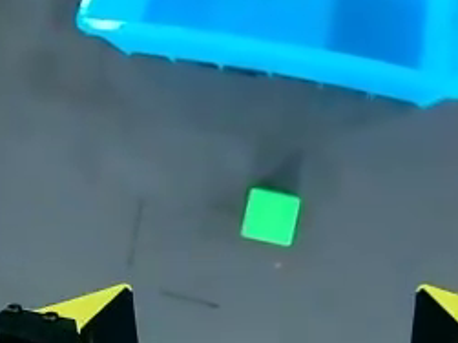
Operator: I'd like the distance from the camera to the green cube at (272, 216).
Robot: I'd say 22.5 cm.
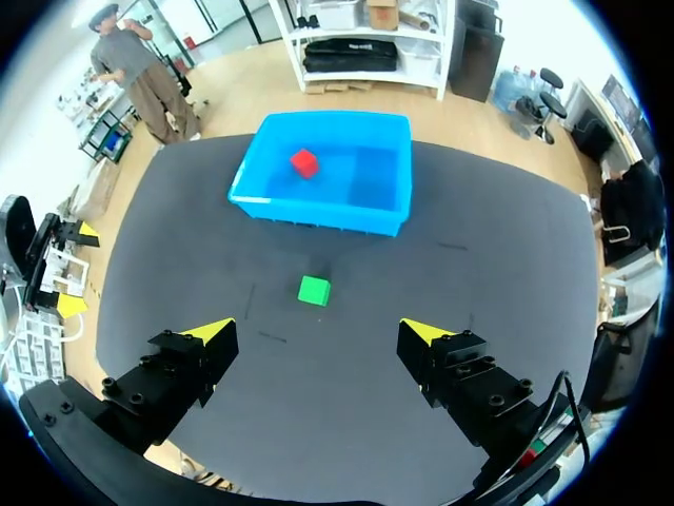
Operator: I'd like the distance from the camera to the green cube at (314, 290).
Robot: I'd say 25.8 cm.
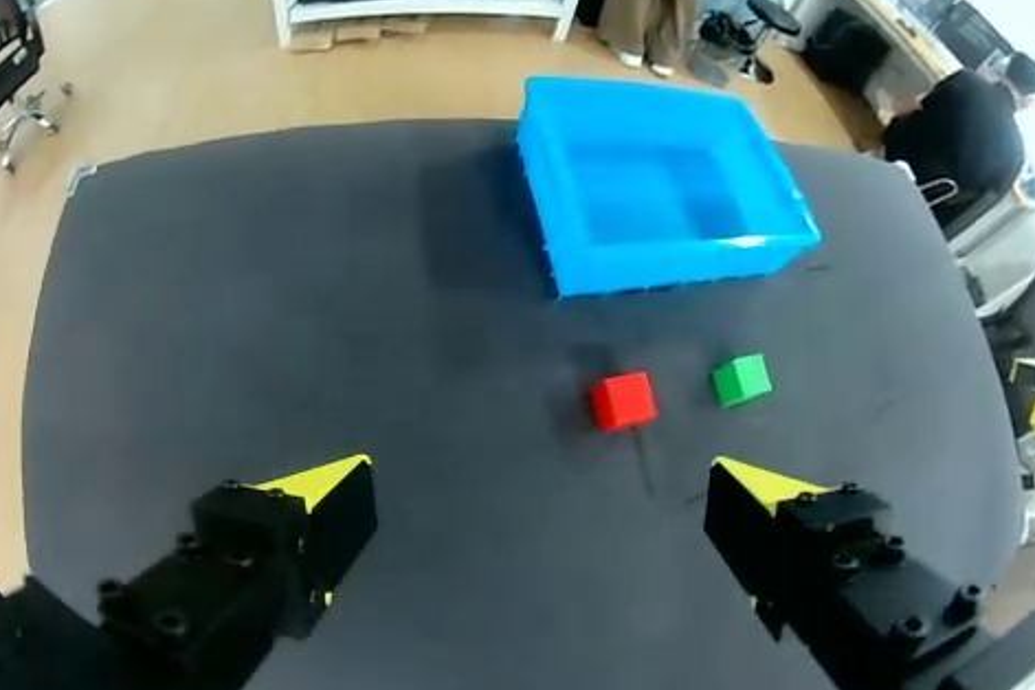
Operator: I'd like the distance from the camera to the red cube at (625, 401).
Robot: I'd say 28.0 cm.
